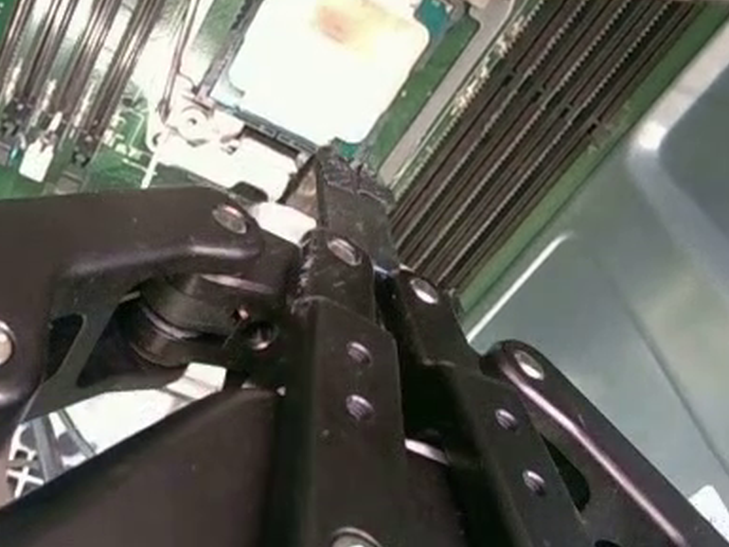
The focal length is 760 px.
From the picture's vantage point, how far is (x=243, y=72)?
196 mm

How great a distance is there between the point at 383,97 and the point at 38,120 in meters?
0.10

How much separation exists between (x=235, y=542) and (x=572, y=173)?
191mm

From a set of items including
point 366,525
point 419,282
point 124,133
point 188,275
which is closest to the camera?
point 366,525

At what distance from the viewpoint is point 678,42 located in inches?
8.36

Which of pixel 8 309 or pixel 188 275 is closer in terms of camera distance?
pixel 8 309

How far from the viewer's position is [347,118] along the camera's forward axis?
207mm

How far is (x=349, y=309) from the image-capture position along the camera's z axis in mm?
107

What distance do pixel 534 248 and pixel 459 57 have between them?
7.0 cm

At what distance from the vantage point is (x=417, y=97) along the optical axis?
0.21 metres

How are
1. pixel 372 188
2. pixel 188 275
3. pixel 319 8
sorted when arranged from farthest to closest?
pixel 319 8 → pixel 372 188 → pixel 188 275

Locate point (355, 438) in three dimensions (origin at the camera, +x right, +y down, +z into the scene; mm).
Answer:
(-1, 17, 78)

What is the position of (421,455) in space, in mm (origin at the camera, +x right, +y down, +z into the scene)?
(7, 22, 94)

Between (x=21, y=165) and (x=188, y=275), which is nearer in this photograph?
(x=188, y=275)

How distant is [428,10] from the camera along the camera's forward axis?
0.19m

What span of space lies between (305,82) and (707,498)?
13.5 centimetres

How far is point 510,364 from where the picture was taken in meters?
0.12

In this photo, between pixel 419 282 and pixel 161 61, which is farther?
pixel 161 61

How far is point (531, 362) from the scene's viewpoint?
12.5cm

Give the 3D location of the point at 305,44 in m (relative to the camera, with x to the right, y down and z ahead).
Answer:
(-0.015, -0.060, 0.193)

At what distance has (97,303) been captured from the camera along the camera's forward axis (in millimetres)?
92

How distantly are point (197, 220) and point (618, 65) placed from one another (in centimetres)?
15.1

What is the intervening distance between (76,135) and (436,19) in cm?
10.3
